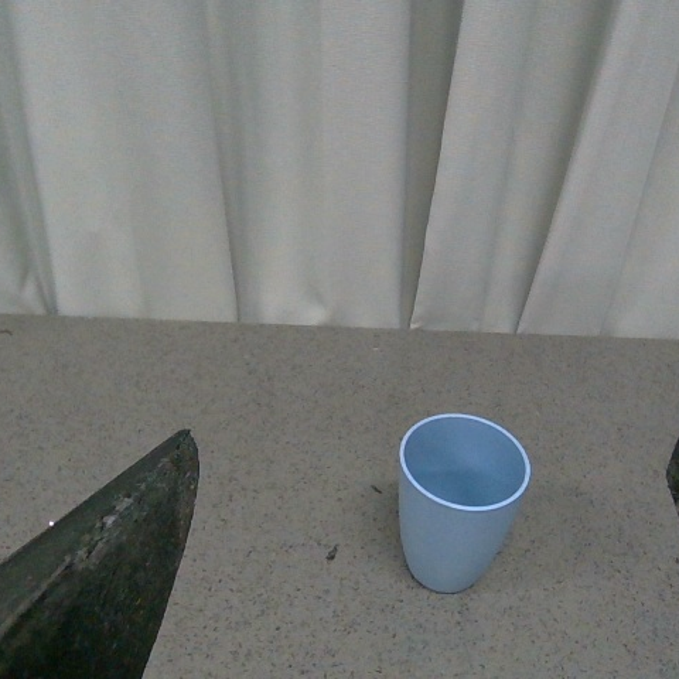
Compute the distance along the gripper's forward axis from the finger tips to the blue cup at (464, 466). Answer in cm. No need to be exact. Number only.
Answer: 22
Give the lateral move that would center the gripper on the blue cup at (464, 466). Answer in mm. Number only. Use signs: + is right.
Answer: +51
